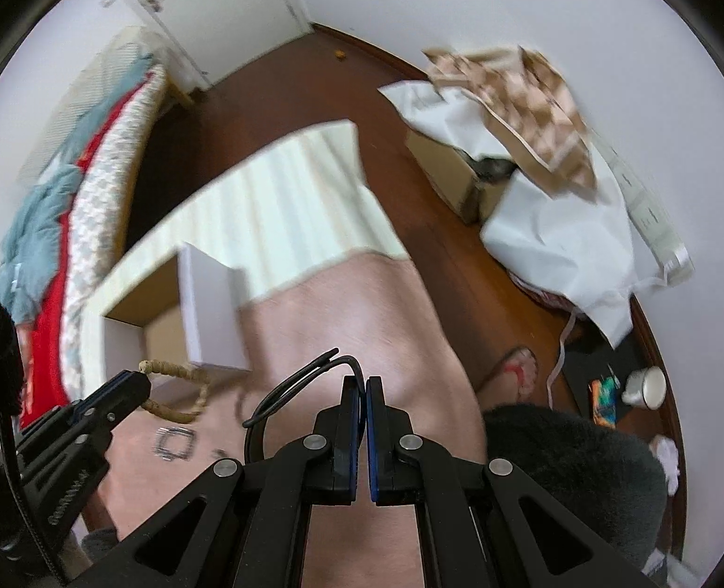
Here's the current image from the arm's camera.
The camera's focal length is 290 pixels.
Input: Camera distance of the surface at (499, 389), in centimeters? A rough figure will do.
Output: 53
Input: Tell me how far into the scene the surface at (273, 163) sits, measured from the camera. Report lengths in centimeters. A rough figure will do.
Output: 33
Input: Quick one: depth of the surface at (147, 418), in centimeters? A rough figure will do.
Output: 27
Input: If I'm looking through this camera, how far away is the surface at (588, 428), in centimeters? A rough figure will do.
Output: 17
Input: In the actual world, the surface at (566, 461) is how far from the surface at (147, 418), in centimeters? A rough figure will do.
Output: 45
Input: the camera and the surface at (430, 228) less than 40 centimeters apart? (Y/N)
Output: N
